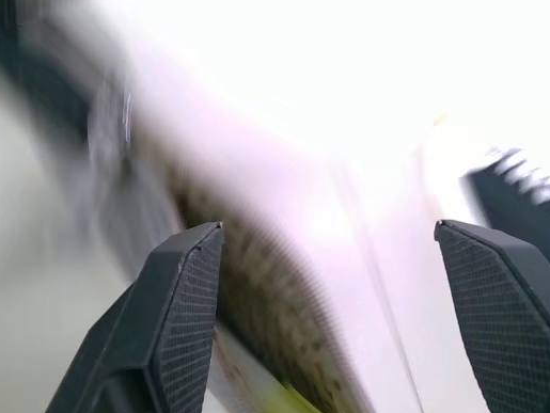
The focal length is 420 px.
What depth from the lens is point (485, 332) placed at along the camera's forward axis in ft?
0.25

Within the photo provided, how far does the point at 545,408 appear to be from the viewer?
60 millimetres

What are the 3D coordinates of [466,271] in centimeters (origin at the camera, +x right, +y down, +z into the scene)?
(4.0, 1.4, 8.6)

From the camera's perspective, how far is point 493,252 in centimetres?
7.5

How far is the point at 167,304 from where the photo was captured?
2.64 inches

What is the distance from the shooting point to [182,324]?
0.07 m

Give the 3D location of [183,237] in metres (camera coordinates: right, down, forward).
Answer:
(-0.019, 0.006, 0.088)

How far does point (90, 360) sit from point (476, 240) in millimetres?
72

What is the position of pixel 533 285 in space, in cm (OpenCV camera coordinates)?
(4.2, 1.3, 6.6)

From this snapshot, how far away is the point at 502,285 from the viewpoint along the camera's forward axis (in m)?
0.07

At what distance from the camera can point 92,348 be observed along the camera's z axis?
6.2cm

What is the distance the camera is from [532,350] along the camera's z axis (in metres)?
0.06

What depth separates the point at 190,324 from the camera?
7.4 cm
